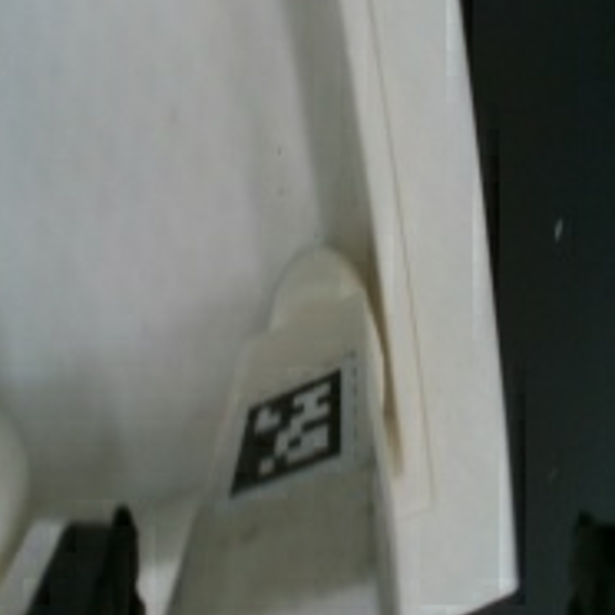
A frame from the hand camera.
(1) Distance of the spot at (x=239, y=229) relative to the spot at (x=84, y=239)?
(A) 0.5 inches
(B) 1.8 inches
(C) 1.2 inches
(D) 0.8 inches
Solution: B
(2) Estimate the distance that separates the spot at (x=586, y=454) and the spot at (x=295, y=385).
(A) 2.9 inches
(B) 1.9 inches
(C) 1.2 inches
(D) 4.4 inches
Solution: D
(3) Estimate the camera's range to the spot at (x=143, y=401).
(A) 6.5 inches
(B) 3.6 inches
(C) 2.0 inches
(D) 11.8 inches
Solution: A
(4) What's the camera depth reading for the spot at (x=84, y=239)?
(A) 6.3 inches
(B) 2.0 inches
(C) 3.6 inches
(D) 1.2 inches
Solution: A
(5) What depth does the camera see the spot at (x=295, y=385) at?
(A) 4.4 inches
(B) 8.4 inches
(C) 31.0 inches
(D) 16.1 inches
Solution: A
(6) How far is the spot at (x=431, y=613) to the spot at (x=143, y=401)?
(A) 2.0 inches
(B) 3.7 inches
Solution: B
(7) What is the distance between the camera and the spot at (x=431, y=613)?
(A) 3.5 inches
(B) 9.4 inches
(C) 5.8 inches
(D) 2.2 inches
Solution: C
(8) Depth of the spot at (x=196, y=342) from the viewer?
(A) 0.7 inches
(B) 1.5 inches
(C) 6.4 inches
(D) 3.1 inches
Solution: C
